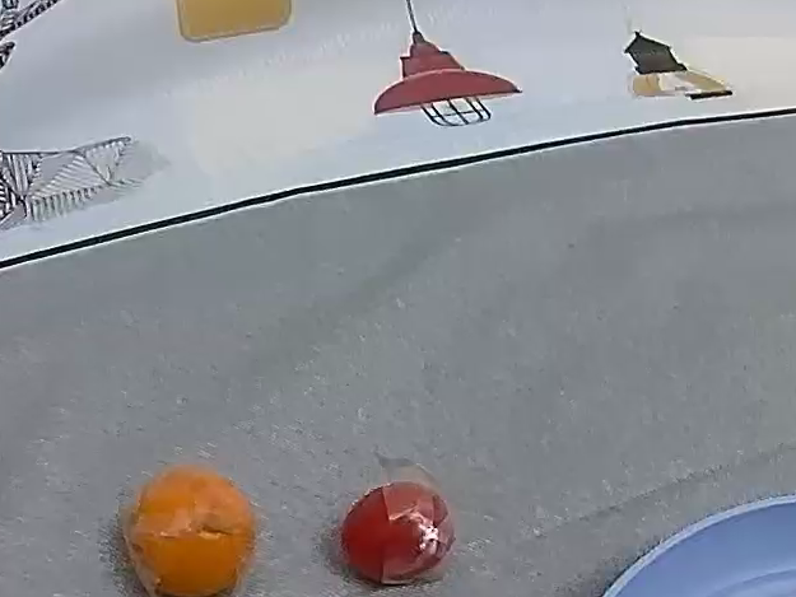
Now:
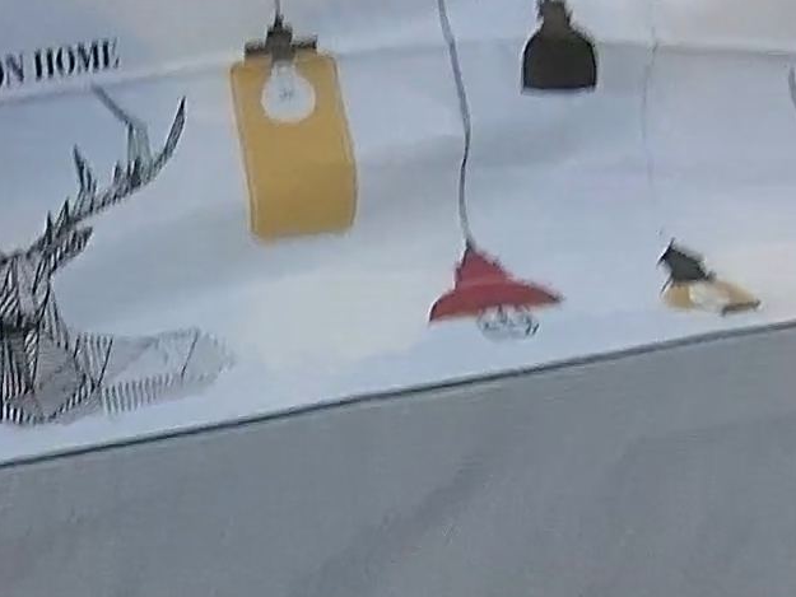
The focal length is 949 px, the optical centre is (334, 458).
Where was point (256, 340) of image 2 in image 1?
[188, 142]
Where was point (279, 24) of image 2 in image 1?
out of view
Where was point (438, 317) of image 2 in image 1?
[383, 110]
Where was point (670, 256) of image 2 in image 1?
[636, 46]
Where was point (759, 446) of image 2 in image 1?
[731, 232]
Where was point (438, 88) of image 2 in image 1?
out of view
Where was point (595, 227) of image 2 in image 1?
[554, 16]
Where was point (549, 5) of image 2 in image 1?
out of view
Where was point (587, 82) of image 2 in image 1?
out of view
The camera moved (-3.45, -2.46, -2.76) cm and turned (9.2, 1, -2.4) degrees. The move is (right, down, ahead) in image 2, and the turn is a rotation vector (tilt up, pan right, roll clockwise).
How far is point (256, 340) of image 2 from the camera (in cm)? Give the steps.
Same point in image 1: (188, 142)
Lens distortion: too large to triangulate
Depth ~ 49.2 cm
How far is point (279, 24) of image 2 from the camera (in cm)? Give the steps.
Same point in image 1: out of view, so can't triangulate
Depth ~ 49.2 cm
